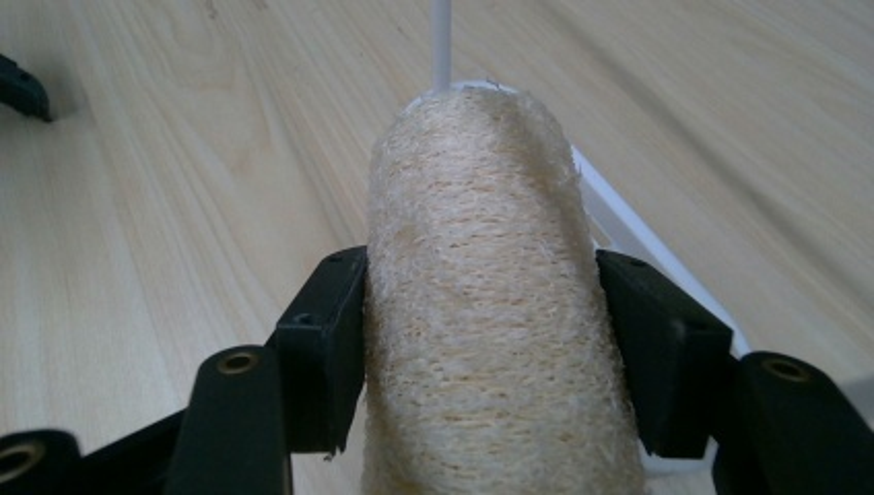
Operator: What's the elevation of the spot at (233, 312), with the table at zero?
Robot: 0.0 centimeters
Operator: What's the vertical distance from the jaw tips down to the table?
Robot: 5.4 centimeters
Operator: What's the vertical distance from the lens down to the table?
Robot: 15.8 centimeters
